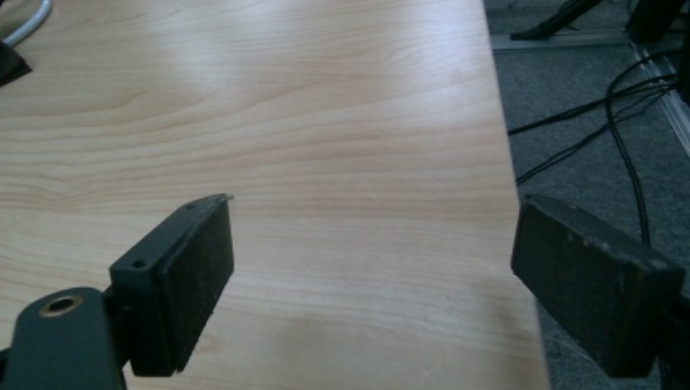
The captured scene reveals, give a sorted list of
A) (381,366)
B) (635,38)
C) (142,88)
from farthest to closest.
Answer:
(635,38) → (142,88) → (381,366)

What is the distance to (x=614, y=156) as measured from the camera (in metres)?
0.958

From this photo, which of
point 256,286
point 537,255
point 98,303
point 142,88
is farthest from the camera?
point 142,88

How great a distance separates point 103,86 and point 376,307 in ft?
0.724

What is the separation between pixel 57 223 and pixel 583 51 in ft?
4.918

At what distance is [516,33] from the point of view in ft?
4.225

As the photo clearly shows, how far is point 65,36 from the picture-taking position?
27.2cm

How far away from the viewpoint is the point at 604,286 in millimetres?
67

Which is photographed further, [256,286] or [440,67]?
[440,67]

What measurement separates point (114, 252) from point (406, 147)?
0.131 m

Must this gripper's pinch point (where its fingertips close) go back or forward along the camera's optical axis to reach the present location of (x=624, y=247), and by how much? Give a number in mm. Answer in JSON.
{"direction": "back", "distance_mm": 45}

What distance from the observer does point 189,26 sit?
0.816ft

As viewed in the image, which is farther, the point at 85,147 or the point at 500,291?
the point at 85,147

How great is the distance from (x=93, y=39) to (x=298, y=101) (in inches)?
7.64

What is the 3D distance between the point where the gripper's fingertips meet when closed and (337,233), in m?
0.028

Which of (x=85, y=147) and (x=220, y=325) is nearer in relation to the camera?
(x=220, y=325)

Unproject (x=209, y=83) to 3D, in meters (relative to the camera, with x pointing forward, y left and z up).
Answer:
(0.206, 0.079, 0.065)

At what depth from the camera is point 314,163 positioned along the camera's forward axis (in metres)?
0.158

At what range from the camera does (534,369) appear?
101mm

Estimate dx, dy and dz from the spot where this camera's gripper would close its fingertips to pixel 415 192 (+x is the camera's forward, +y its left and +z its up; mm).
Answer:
(28, -19, 7)

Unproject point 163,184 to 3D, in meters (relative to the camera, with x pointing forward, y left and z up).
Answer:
(0.165, 0.085, 0.005)

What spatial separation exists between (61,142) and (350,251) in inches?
7.12

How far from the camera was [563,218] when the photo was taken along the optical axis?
0.261ft

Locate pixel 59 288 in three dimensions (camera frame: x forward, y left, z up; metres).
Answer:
(0.142, 0.115, -0.038)

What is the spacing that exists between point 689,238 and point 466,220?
1020mm

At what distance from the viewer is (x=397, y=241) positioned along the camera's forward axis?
13.0cm

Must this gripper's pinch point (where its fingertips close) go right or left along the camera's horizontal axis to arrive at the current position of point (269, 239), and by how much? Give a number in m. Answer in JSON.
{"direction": "left", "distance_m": 0.038}
